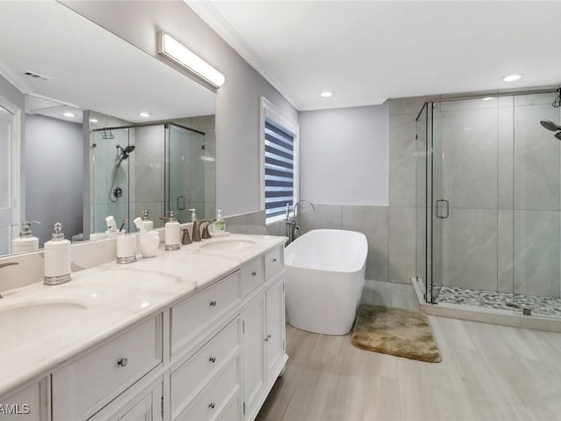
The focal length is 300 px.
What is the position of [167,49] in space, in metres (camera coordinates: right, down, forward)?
(-0.62, -0.88, 1.61)

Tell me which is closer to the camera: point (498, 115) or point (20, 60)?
point (20, 60)

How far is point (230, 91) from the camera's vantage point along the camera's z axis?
230 cm

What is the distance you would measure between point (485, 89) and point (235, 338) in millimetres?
3845

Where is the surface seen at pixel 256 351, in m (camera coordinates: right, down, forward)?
(-0.13, 0.74, 1.56)

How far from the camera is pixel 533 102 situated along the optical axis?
10.7 feet

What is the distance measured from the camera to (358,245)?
146 inches

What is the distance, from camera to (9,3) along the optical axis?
38.1 inches

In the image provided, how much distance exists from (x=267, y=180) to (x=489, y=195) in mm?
2590

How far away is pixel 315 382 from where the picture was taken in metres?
1.96

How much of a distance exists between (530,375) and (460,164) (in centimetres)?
230

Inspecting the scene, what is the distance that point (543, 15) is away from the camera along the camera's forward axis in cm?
201

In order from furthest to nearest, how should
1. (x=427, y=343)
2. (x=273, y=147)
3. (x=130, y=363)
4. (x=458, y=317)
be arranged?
(x=273, y=147), (x=458, y=317), (x=427, y=343), (x=130, y=363)

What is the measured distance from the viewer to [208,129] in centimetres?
205

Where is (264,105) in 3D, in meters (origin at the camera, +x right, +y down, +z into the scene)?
(-0.16, -1.03, 2.93)

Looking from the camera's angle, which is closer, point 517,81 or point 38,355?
point 38,355

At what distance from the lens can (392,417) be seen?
1662mm

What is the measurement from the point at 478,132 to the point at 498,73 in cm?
70

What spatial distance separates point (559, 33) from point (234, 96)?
2471 mm

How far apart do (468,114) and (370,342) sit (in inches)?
112

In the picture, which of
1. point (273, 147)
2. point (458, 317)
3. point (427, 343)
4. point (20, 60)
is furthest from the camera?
point (273, 147)

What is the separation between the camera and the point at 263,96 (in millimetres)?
2910

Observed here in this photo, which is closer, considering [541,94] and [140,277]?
[140,277]
